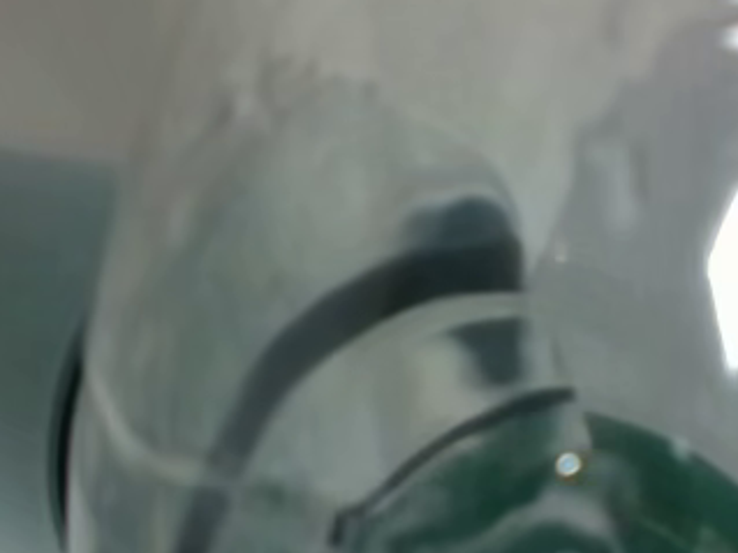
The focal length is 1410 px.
Operator: If I'm looking through this camera, how far away is the spot at pixel (1, 135) (cm)? A rough figure will do.
Robot: 33 cm.
Operator: If I'm looking through this camera, how far away is the spot at pixel (79, 123) (cm)? A rough figure will do.
Robot: 35 cm.
Operator: If I'm looking through this camera, how far away is the spot at pixel (1, 45) (cm)? A rough figure will do.
Robot: 33 cm.
Operator: If I'm looking through this camera, how far away is the spot at pixel (52, 304) (cm)? A rough figure will do.
Robot: 22 cm.
